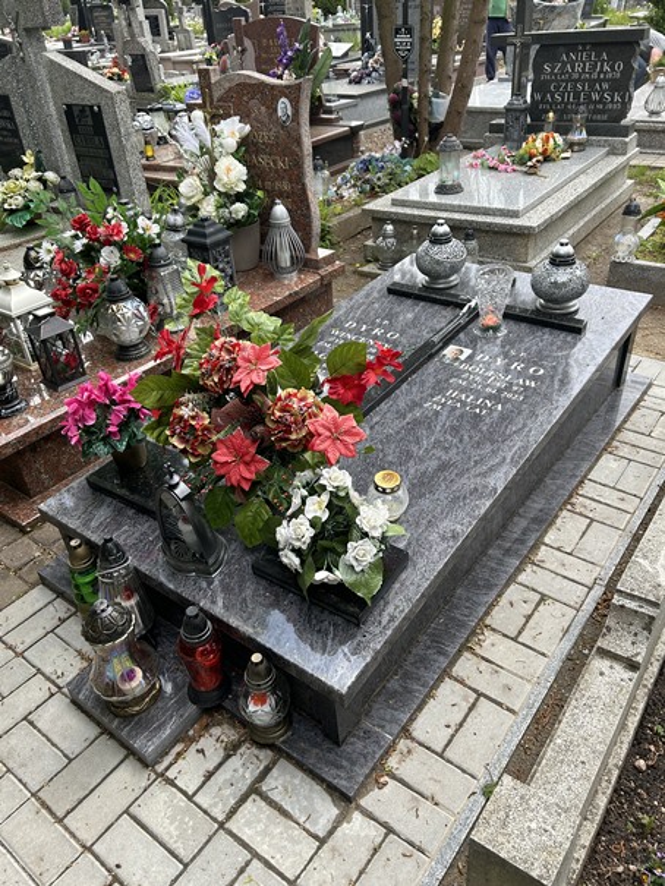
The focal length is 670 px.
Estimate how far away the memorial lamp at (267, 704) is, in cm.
154.4
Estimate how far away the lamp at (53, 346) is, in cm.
250.6
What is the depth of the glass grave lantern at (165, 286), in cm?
288.9
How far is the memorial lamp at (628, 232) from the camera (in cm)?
369.0
